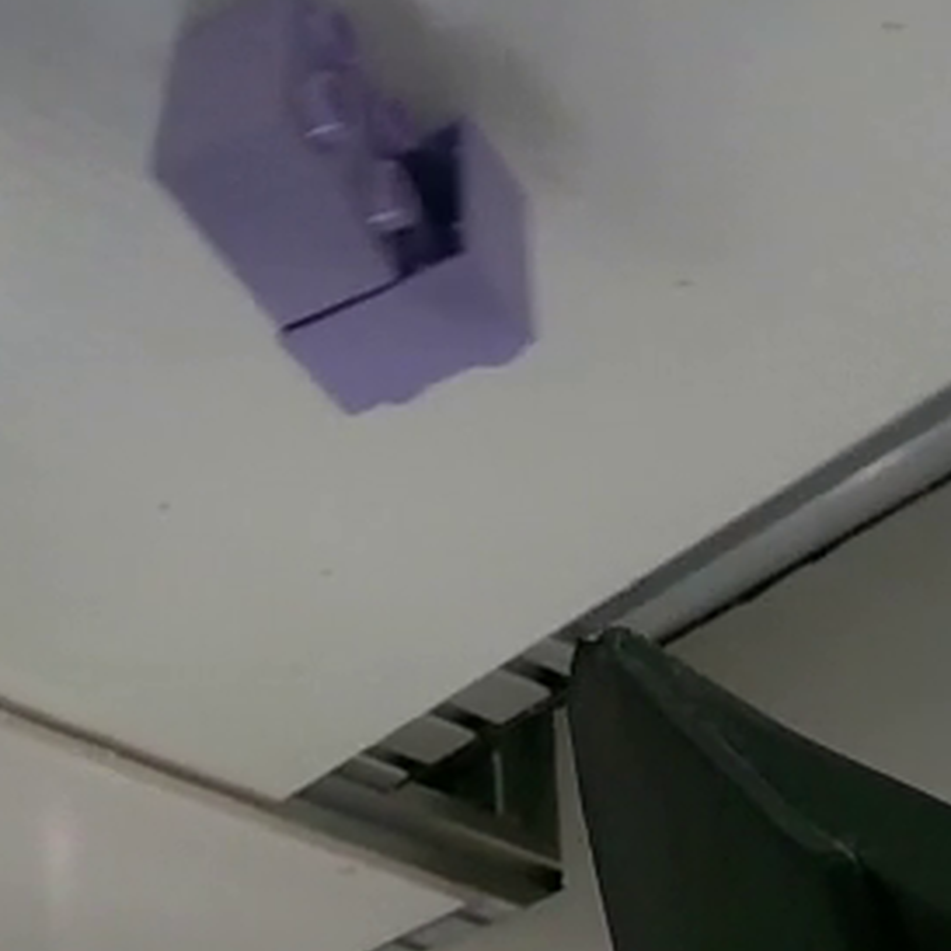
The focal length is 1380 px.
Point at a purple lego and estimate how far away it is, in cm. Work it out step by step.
Pixel: (367, 231)
Endpoints: (212, 15), (478, 364)
Size in the image = √((478 − 212)² + (364 − 15)²) = 439 px
Actual size ≈ 6.0 cm
Depth = focal length × actual size ÷ size in the image = 1380 × 6.0 ÷ 439 = 18.9 cm
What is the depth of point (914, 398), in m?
0.238
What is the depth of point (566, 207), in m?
0.211
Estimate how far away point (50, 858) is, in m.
0.389
